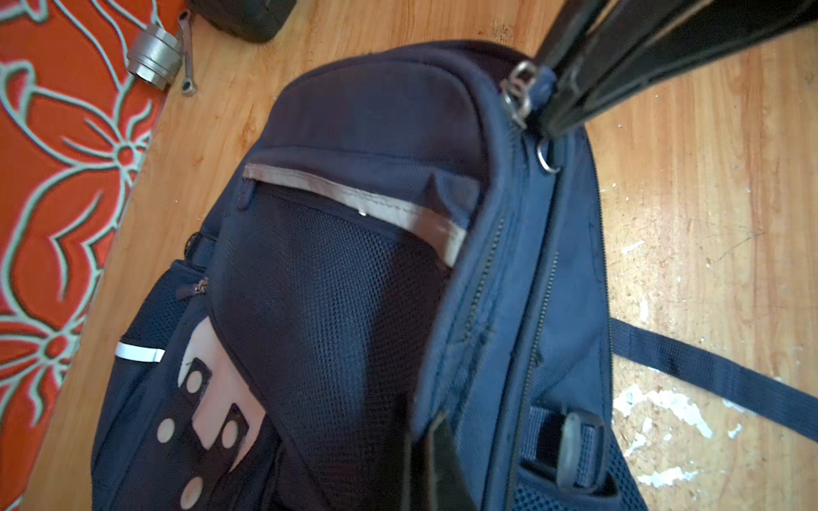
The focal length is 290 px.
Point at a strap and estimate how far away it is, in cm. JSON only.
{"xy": [688, 363], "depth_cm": 20.9}
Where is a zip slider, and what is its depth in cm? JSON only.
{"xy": [188, 290], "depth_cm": 25.8}
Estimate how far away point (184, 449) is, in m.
0.196
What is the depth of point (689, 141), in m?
0.241
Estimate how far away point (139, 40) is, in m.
0.353
